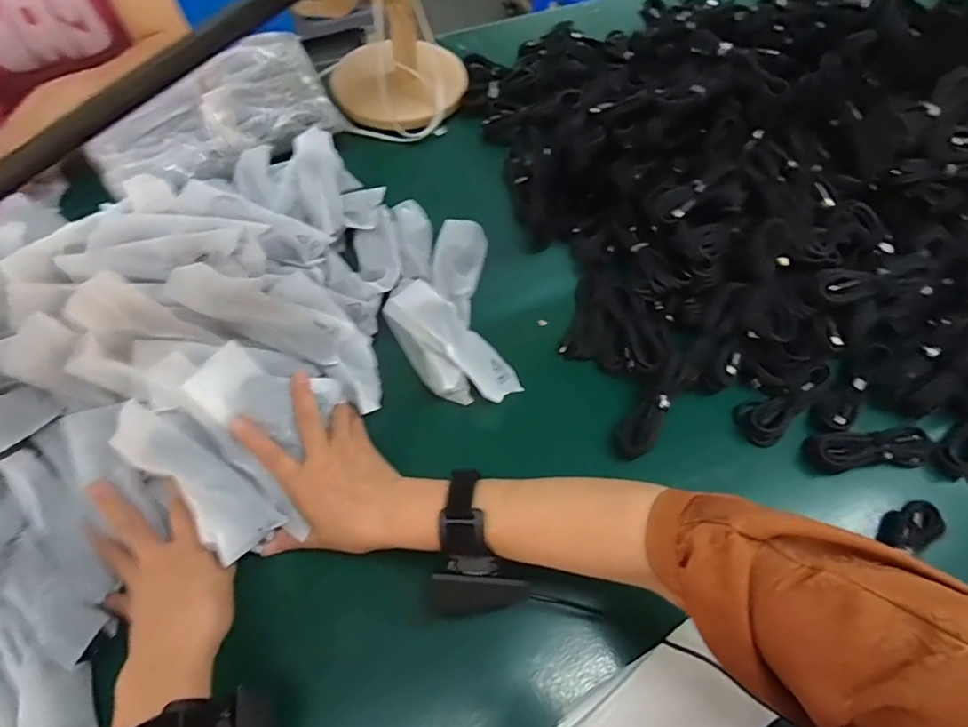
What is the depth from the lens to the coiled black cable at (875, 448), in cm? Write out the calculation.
Opposite edges: (801, 456), (933, 444)
True span across the view ≈ 12.3 cm
Span in the image = √((933 − 801)² + (456 − 444)²) = 133 px
Focal length ≈ 520 px
Depth = focal length × true span ÷ span in the image = 520 × 12.3 ÷ 133 = 48.1 cm
